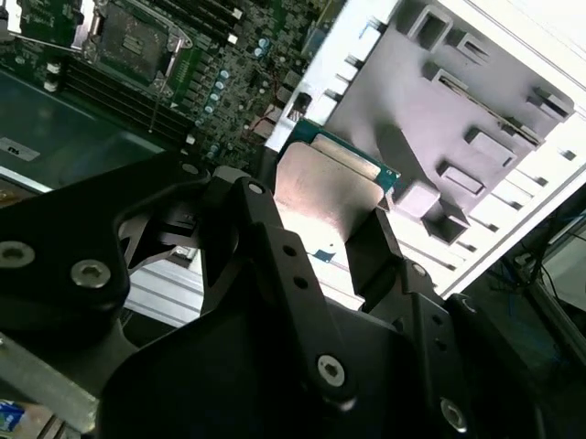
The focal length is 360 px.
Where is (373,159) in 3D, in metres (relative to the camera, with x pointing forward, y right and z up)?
(0.144, 0.032, 0.023)

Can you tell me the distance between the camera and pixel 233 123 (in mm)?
396

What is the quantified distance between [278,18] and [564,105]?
0.295 metres

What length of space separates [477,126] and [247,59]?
10.17 inches

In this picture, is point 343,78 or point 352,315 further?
point 343,78

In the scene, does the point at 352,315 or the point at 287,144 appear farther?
the point at 287,144

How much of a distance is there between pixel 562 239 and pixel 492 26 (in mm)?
1270

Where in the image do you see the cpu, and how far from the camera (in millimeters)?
(332,184), 143 millimeters

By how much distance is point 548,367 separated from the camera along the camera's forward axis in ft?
6.201

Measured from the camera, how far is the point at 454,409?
70 millimetres

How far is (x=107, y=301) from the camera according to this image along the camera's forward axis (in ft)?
0.203

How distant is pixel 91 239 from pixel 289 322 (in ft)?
0.139

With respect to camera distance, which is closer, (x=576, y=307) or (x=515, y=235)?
(x=515, y=235)

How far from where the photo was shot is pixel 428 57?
1.188ft

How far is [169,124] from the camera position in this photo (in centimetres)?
39.9

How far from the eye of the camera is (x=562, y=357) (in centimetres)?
184.3

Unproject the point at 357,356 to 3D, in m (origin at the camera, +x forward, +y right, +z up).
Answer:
(0.078, 0.014, -0.030)

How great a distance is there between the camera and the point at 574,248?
1323 mm
